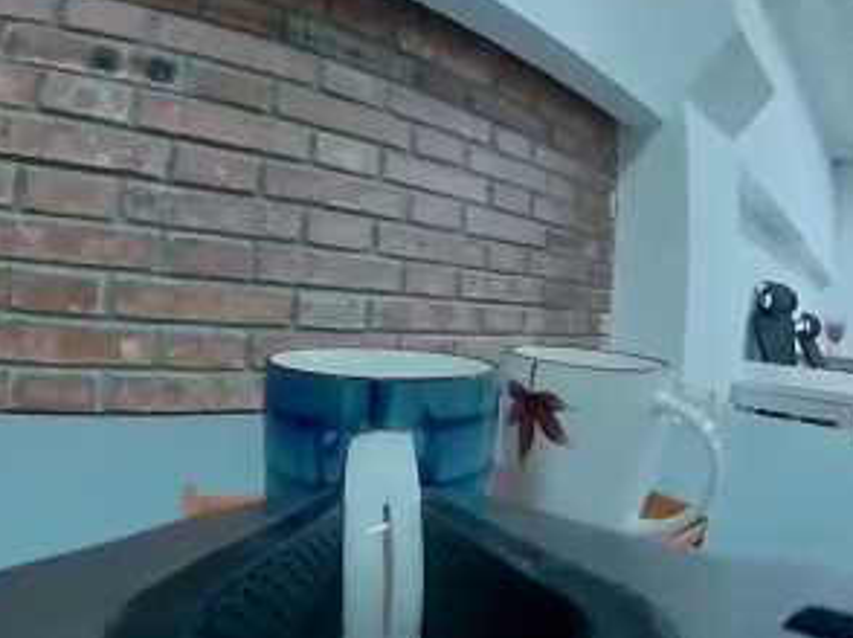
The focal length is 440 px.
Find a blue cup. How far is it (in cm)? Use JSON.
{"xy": [381, 419], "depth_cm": 11.2}
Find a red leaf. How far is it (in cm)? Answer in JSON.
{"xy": [535, 413], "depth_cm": 17.0}
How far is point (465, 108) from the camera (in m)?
0.75
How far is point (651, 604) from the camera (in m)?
0.05
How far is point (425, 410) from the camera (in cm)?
11.4
